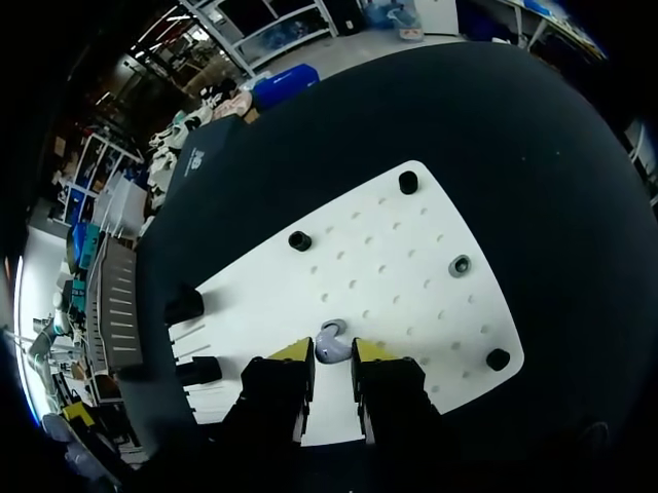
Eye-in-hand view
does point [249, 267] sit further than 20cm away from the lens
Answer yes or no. No
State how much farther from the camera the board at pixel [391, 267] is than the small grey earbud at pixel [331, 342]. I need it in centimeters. About 3.6cm further away.
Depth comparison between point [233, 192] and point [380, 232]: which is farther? I'd go with point [233, 192].
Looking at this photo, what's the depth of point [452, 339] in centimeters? Somewhere near 10.4cm.
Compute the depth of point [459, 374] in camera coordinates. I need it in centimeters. That's 9.7cm.
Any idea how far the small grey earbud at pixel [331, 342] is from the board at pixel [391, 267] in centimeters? Around 5.9cm, point to point.
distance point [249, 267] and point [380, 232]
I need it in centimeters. About 10.2cm.
